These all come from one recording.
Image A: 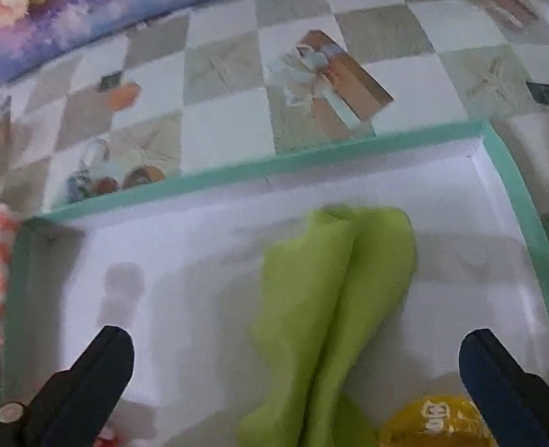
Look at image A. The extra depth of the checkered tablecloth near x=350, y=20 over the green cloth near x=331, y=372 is 0.120 m.
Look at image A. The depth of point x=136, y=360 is 0.195 m.
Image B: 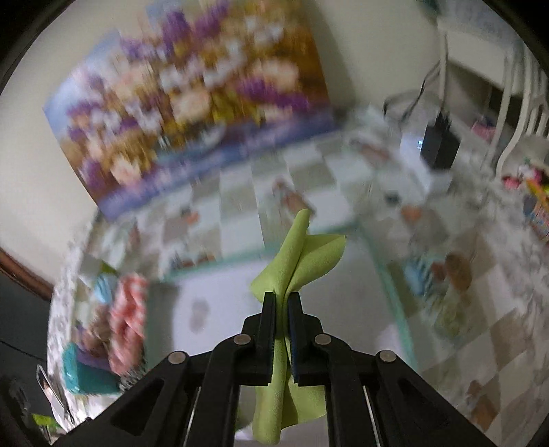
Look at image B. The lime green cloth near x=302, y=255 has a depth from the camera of 0.149 m.
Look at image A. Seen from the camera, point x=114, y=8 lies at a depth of 0.326 m.
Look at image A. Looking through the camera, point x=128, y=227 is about 0.232 m away.
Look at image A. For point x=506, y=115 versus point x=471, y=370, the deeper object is point x=506, y=115.
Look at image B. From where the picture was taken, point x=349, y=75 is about 0.339 m away.
